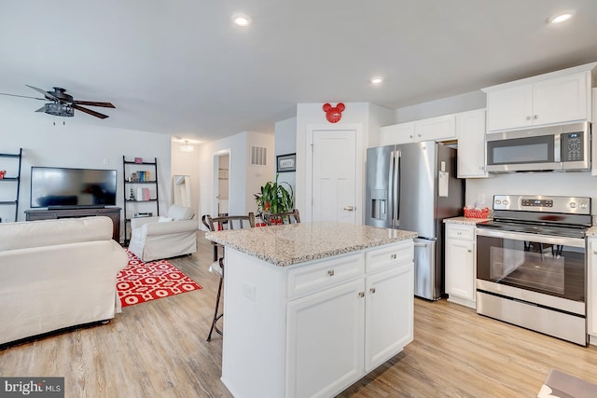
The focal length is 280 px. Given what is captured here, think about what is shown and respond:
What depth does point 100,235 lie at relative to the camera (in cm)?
257

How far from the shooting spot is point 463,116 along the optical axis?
10.8 feet

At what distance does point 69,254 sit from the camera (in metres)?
2.37

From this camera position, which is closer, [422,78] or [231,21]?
[231,21]

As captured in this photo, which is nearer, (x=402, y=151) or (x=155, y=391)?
(x=155, y=391)

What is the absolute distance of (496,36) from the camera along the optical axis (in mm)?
2275

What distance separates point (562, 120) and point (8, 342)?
501 centimetres

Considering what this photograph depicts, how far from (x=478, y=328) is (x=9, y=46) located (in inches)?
196

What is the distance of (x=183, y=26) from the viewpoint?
2199mm

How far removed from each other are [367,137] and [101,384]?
3715mm

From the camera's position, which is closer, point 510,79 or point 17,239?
point 17,239

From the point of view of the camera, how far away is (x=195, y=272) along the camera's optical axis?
162 inches

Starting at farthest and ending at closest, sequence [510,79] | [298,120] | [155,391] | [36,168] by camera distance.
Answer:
[36,168] > [298,120] > [510,79] > [155,391]

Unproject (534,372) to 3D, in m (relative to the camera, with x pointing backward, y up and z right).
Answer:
(-1.96, -1.21, 1.64)

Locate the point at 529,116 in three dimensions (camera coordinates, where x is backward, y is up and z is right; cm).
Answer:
(-276, 80, 226)

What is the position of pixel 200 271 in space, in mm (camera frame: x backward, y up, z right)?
(-4160, -1072, -1450)

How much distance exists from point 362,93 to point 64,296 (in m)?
3.76

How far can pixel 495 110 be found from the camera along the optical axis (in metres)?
2.98

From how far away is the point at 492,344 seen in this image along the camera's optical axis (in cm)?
232

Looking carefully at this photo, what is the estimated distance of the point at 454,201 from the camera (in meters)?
3.43

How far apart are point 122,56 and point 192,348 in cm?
273

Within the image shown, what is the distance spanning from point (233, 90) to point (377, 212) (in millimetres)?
2419

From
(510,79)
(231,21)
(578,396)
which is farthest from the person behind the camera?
(510,79)
